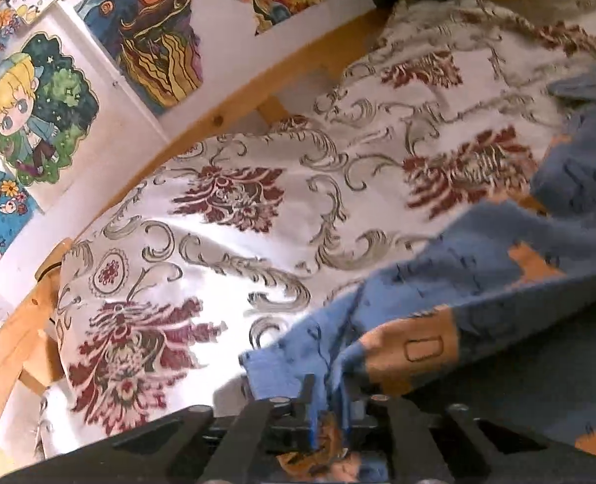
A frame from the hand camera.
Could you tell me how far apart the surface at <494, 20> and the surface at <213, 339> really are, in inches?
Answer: approximately 26.0 inches
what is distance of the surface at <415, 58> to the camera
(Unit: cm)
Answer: approximately 60.4 centimeters
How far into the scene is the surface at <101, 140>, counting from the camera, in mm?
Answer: approximately 678 millimeters
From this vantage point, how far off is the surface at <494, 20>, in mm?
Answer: approximately 491 millimeters
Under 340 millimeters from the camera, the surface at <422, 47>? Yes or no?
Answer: no
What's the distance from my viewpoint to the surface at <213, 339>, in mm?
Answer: approximately 265 millimeters
